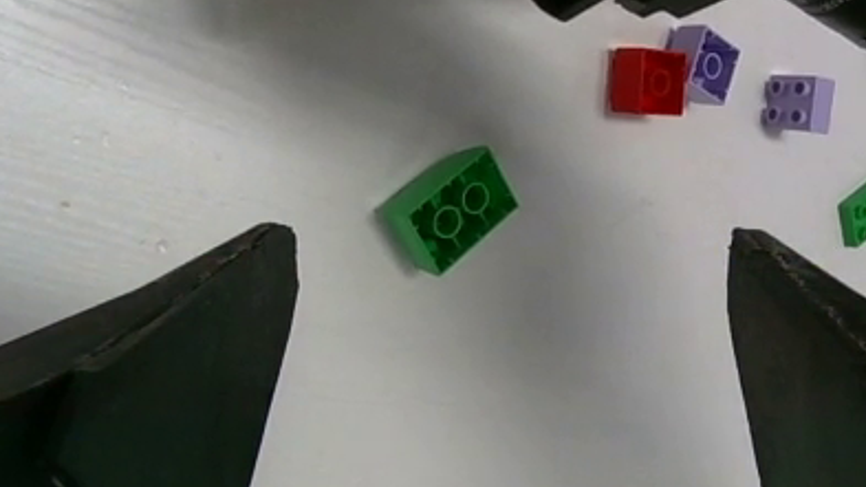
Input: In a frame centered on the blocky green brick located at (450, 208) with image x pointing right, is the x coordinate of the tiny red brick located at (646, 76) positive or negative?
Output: positive
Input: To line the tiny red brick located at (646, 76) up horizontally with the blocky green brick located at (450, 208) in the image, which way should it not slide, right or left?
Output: right
